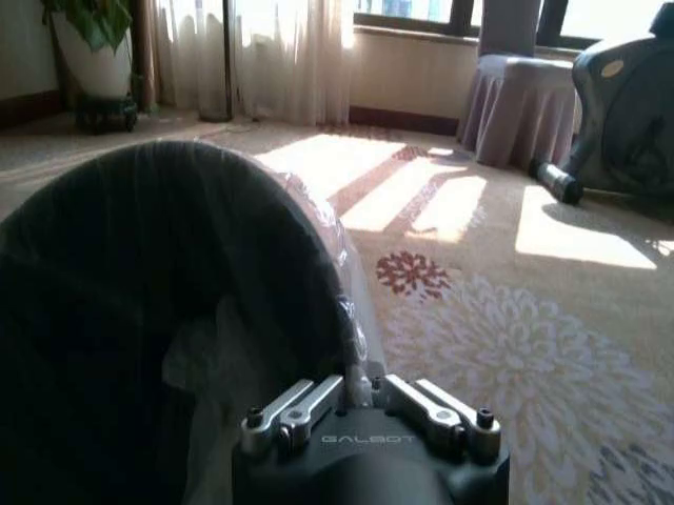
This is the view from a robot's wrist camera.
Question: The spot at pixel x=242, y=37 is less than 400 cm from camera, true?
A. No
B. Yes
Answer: B. Yes

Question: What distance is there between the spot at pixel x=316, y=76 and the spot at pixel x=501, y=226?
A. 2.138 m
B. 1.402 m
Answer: B. 1.402 m

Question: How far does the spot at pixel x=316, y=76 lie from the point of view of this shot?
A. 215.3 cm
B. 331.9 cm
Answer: A. 215.3 cm

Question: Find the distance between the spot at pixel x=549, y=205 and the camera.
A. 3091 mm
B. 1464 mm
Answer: B. 1464 mm

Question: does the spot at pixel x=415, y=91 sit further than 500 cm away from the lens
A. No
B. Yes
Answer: A. No

